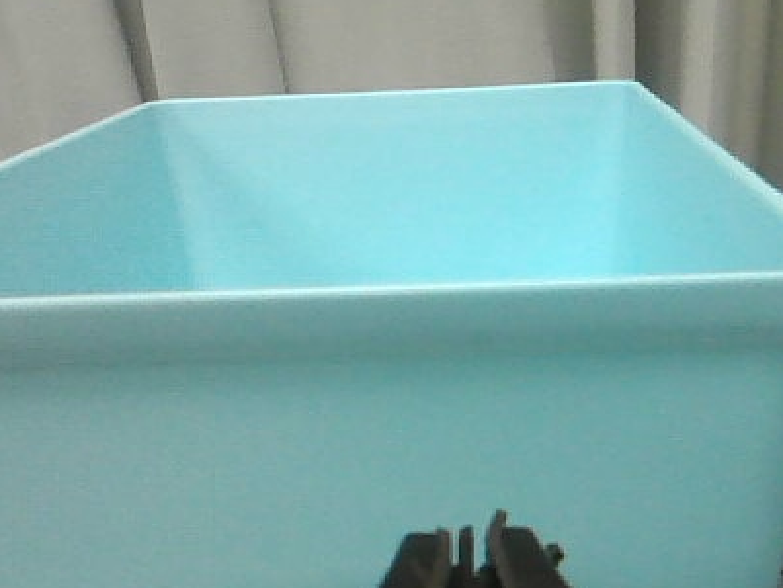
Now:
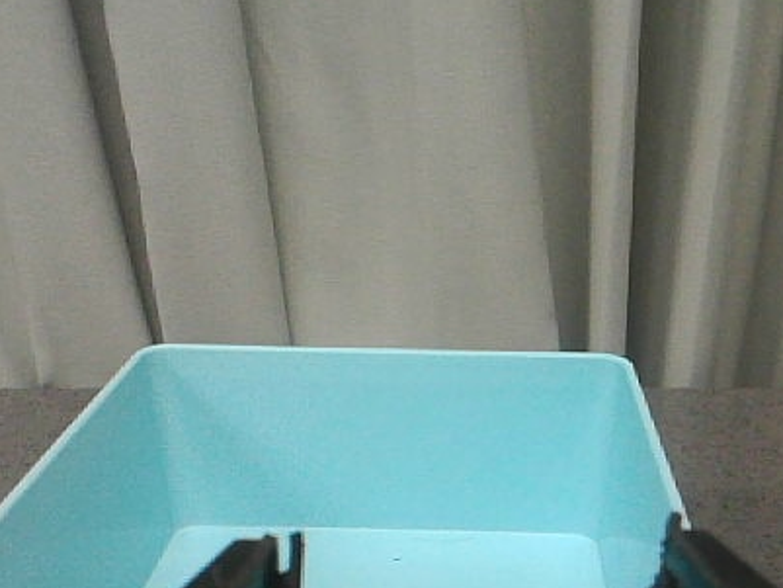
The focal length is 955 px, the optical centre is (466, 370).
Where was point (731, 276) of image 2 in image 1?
[740, 83]
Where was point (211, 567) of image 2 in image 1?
on the gripper
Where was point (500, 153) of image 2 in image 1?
out of view
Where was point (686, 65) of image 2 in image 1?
out of view
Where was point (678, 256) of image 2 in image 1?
[685, 61]
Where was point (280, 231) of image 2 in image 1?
[284, 50]
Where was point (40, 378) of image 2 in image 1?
hidden
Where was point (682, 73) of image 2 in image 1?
out of view
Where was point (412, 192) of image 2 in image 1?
out of view
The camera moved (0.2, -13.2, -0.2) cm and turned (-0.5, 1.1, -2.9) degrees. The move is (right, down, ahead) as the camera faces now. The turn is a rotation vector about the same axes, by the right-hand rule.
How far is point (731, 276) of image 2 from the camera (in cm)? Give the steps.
Match in image 1: (740, 83)
Lens distortion: small
With the camera's turn undone = (740, 83) rotated by (0.5, -1.1, 2.9) degrees = (735, 89)
Disparity in y = 89 - 276 = -187 px
Pixels from centre = 89 - 370 = -281 px
Depth = (focal length * move down - pixels from centre * move ahead) / disparity = (955 * (-13.2) - (-281) * (-0.2)) / (-187) = (-12606 - 56.2) / (-187) = -12662.2 / (-187) = 67.7 cm
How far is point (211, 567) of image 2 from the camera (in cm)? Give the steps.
Match in image 1: it moves with the camera, so can't triangulate
Estimated depth: about 10.5 cm
